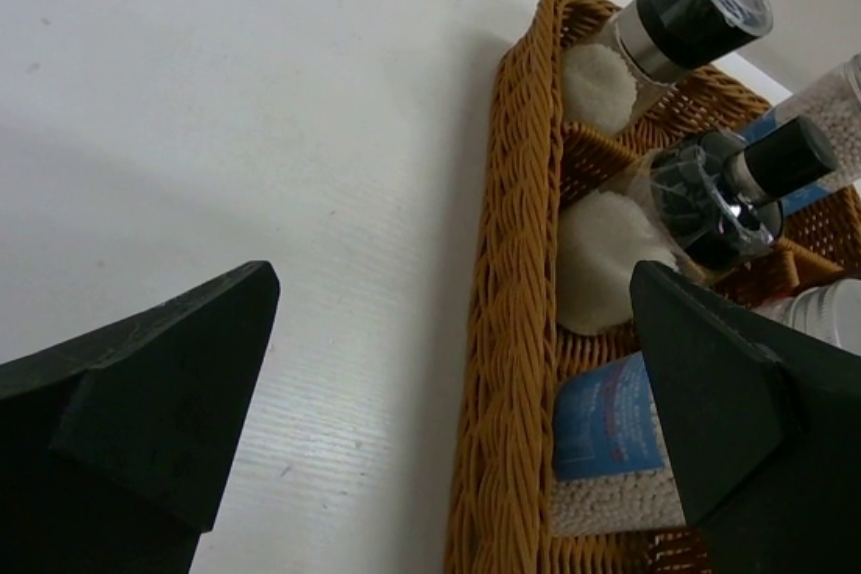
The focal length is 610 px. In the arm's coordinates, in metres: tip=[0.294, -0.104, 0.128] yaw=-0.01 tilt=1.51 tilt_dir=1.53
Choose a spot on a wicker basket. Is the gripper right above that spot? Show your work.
Wicker basket: at (546, 161)
Spot straight below the gripper: (292, 402)
Offset right in the picture ≈ 0.077 m
Offset up in the picture ≈ 0.106 m
Picture right, in the arm's axes = (cos(yaw), sin(yaw)) = (cos(-0.01), sin(-0.01)) = (1.000, -0.010)
Picture up, in the arm's axes = (-sin(yaw), cos(yaw)) = (0.010, 1.000)
Move = offset right × picture right + offset up × picture up = 0.077 × (1.000, -0.010) + 0.106 × (0.010, 1.000) = (0.078, 0.105) m
Target = tip + move = (0.294, -0.104) + (0.078, 0.105) = (0.372, 0.001) m
Length of the move = √(0.078² + 0.105²) = 0.131 m
Lined up (within 0.02 m)? 0.131 ≥ 0.02, so no
